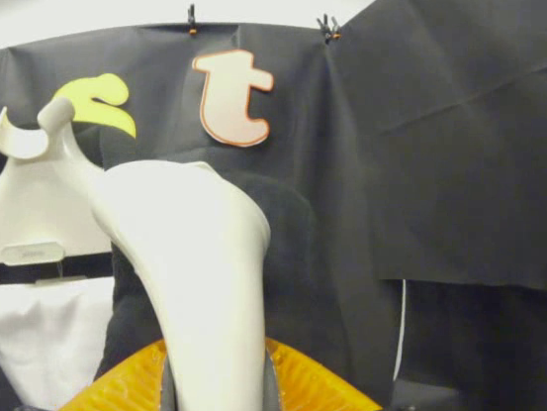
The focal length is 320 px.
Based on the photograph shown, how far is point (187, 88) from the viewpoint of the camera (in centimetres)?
66.1

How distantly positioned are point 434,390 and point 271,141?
825 mm

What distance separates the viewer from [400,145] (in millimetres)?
682

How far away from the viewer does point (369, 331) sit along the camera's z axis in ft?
2.373

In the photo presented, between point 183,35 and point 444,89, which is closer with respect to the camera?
point 444,89

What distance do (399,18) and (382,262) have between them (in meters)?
0.669

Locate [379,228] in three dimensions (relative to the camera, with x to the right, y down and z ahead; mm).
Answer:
(261, 60, 764)

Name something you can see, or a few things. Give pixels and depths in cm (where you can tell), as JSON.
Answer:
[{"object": "white inner garment", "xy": [46, 342], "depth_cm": 12.9}, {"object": "garment steamer", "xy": [200, 287]}, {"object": "cream plastic hanger form", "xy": [27, 218]}]

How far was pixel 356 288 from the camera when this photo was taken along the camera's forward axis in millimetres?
736

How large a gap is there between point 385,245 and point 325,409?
0.718 metres

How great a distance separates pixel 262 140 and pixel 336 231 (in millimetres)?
294

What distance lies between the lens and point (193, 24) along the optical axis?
2.244 feet

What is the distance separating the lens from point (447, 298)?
64.0cm

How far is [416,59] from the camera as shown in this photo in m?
0.581

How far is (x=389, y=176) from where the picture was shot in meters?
0.726

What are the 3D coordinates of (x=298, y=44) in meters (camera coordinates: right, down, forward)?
(0.087, -0.520, 0.809)

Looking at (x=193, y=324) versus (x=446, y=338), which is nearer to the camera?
(x=193, y=324)

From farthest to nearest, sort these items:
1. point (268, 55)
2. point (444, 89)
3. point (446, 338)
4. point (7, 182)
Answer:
1. point (268, 55)
2. point (446, 338)
3. point (444, 89)
4. point (7, 182)
